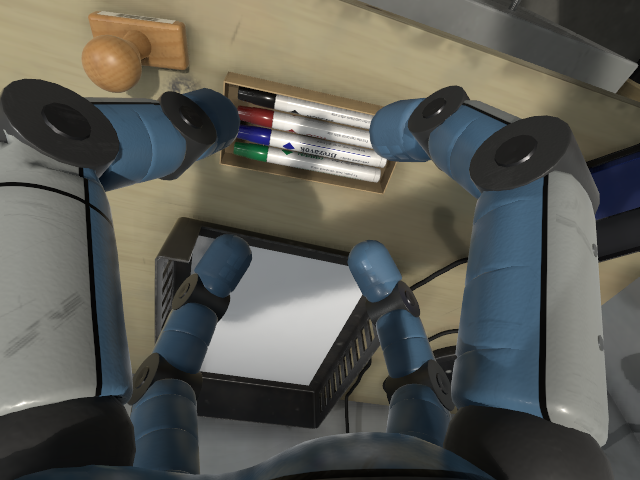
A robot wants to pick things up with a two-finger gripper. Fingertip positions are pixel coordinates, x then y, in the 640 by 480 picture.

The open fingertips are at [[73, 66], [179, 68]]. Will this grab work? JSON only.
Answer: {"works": true}

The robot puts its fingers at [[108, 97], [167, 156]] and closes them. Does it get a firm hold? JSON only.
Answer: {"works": false, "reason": "misses"}

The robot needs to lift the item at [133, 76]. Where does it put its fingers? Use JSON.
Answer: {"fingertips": [[87, 15], [154, 93]]}

